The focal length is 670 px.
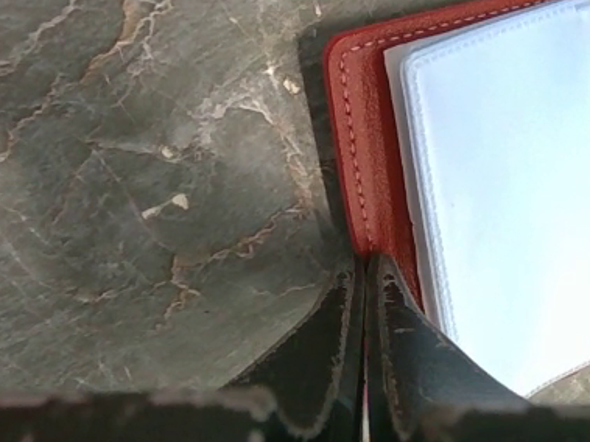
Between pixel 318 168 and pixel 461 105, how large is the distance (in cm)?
3.3

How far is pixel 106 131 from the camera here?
0.127 metres

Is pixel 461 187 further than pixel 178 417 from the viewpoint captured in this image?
Yes

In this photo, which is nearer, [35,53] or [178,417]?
[178,417]

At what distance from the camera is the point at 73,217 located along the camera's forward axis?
0.131 m

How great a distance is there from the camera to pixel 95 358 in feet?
0.465

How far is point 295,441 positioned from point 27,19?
100 mm

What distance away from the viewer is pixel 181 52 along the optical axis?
0.126m

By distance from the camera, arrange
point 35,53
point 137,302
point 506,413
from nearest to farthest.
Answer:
point 506,413, point 35,53, point 137,302

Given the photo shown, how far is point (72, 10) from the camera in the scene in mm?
118

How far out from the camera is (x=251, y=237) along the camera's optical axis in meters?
0.143

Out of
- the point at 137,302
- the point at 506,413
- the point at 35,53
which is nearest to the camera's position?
the point at 506,413

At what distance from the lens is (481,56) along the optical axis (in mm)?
136

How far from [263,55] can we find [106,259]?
0.163 feet

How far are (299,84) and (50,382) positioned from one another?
0.077m

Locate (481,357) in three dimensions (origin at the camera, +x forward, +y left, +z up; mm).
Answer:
(158, -45, -32)

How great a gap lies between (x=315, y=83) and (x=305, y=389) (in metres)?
0.074

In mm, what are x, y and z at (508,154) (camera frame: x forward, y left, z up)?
(145, -48, 15)

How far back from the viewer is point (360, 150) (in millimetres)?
138

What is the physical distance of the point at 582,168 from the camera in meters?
0.154

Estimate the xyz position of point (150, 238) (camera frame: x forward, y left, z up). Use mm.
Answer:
(137, 28, -3)

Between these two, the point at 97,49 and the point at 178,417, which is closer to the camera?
the point at 178,417
